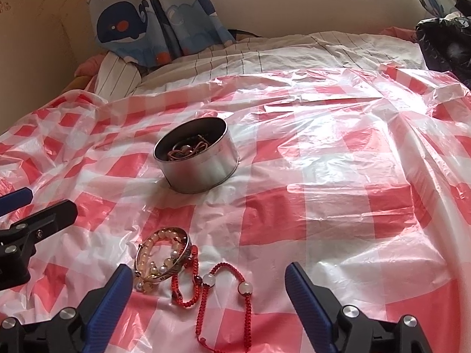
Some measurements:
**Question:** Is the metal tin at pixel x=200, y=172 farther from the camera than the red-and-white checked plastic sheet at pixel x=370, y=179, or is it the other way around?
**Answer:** metal tin

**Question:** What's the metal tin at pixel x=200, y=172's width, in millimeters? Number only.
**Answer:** 88

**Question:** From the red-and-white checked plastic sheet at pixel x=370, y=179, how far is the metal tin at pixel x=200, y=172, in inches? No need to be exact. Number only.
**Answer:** 7

